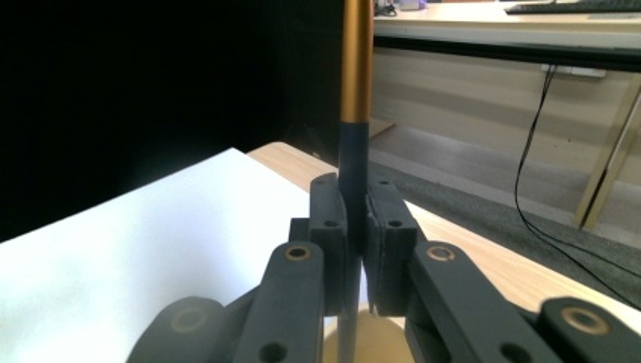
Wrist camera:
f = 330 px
Check whether the distance from the camera to the point at (357, 99) is below 37 millimetres.
No.
Check whether the distance from the camera to the point at (328, 200) is below 39 millimetres.
No.
Check whether the distance from the camera to the point at (142, 38) is below 1000 millimetres.
Yes.
Check whether the distance from the camera to the point at (343, 186) is below 200 millimetres.
Yes.
Check whether the distance from the camera to the point at (247, 97) is below 620 millimetres.
No.
Check whether the distance from the camera to the point at (280, 93) is below 1700 millimetres.
Yes.
